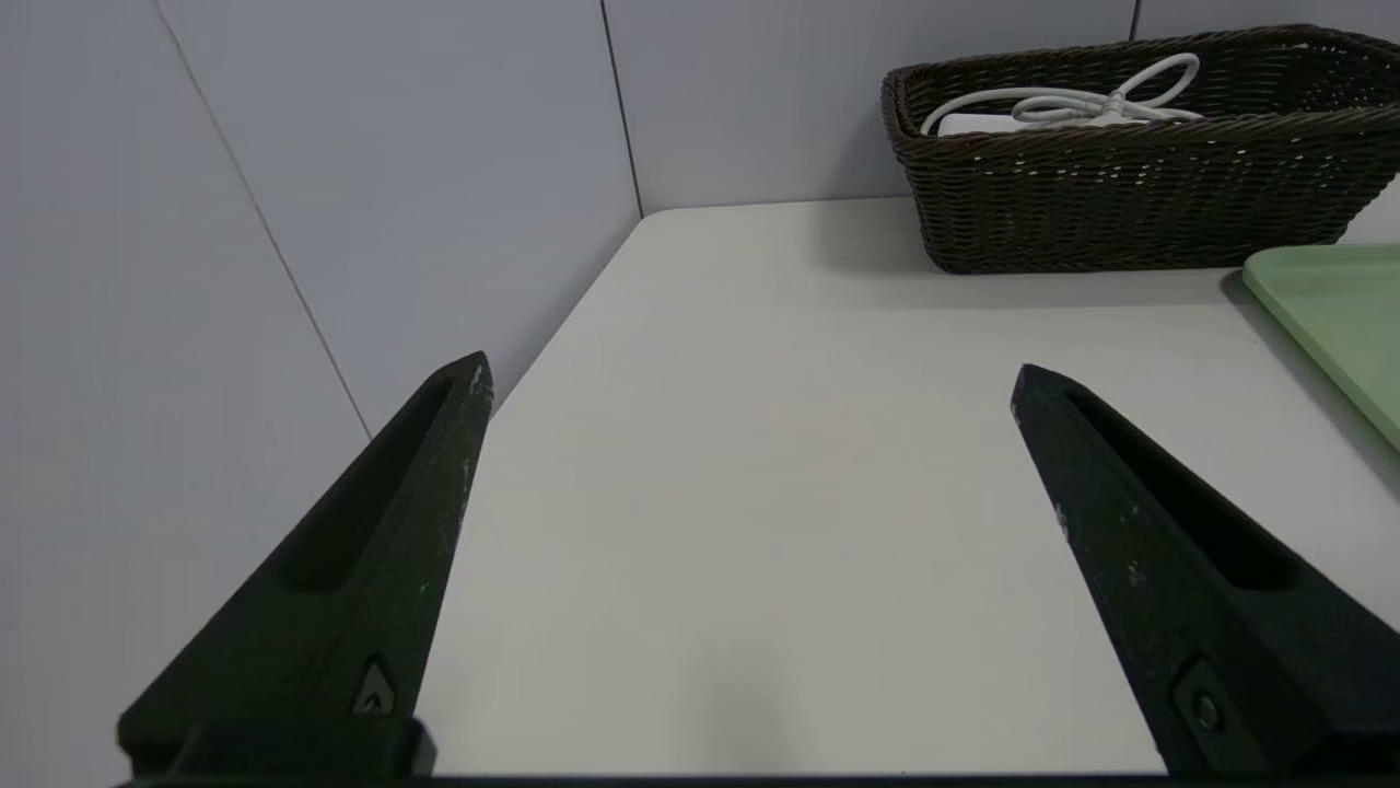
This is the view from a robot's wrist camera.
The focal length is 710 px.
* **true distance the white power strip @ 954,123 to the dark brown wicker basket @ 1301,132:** 8.3 inches.
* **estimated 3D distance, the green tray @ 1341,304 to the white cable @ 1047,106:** 8.4 inches.
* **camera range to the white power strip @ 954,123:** 20.3 inches.
